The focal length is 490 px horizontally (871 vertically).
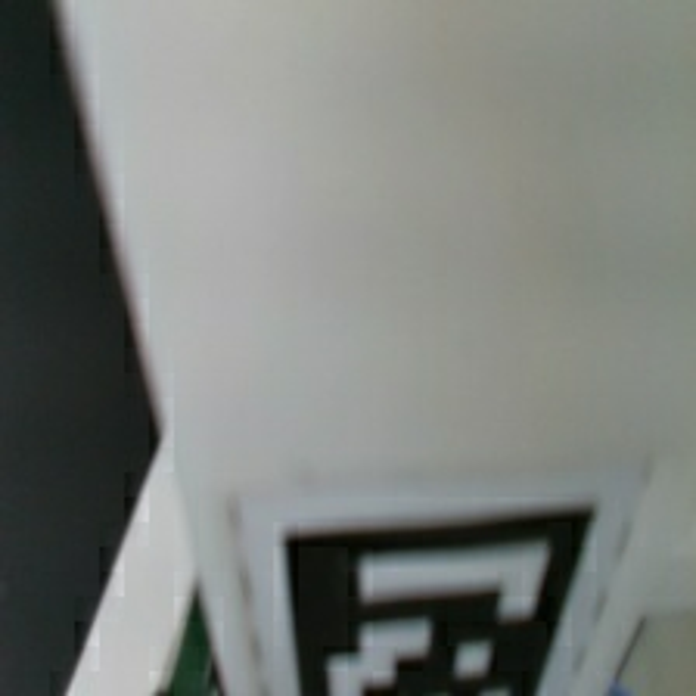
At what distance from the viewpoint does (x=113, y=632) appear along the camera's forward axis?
13.1 cm

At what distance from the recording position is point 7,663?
0.496 feet

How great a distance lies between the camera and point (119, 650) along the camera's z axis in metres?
0.13

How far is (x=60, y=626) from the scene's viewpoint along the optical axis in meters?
0.16
